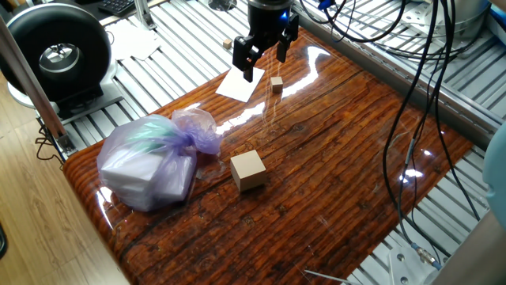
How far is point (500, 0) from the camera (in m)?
0.353
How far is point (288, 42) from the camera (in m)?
0.717
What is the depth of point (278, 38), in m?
0.683
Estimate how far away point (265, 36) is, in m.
0.659
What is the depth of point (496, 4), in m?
0.364
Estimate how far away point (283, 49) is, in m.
0.735
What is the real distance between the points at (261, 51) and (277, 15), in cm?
7.8
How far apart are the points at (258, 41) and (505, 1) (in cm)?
38.6
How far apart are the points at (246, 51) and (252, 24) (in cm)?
4.5
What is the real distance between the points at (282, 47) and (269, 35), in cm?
7.5
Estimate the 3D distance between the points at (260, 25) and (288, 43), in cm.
11.1
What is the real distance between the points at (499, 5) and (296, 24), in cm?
38.3
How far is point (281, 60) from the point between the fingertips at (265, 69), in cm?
4.3
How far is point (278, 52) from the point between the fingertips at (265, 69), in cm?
4.6
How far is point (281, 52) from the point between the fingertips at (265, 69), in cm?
4.8
